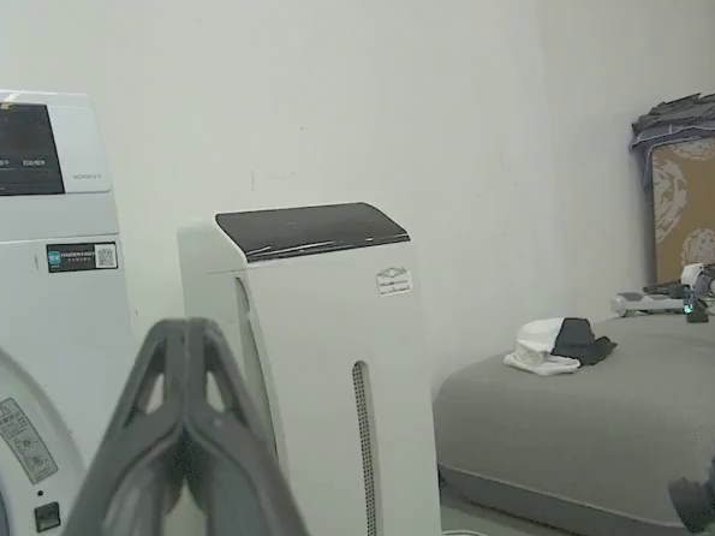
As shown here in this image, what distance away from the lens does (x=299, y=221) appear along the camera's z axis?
99.2 centimetres

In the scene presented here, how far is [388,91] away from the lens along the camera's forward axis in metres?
1.539

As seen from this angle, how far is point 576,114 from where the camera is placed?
219.6cm

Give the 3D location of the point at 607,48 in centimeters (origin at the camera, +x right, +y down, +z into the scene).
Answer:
(83.6, -75.5, 233.7)

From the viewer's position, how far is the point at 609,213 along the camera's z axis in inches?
93.77

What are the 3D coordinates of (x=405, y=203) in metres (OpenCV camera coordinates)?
(0.111, -0.161, 1.593)

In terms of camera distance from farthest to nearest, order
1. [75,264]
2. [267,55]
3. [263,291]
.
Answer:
[267,55] > [263,291] > [75,264]

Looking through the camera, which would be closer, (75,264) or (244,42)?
(75,264)

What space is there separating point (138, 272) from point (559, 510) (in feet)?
3.349

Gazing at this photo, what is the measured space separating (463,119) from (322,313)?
1.014 meters

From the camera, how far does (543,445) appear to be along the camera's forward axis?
4.582 feet

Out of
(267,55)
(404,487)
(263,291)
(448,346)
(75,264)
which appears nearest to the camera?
(75,264)

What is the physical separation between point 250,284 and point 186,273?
17.2cm

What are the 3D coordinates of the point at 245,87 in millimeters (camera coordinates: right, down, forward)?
(-230, -374, 1218)

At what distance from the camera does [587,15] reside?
2219 millimetres

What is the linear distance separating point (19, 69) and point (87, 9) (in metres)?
0.174

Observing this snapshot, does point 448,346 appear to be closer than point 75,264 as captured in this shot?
No

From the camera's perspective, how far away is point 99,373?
47.5 centimetres

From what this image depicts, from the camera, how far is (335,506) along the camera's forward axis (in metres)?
0.926

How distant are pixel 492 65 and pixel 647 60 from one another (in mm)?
979

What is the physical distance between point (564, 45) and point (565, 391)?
124.5cm

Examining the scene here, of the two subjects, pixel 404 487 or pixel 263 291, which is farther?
pixel 404 487

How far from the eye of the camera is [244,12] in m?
1.219
